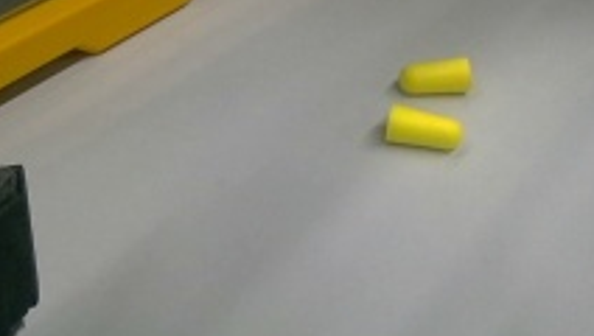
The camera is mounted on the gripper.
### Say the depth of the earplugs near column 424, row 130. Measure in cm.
about 20.1 centimetres

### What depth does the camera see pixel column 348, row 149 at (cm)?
about 21.0 centimetres

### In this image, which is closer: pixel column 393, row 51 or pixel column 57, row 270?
pixel column 57, row 270

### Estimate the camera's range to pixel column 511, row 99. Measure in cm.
about 22.6 centimetres

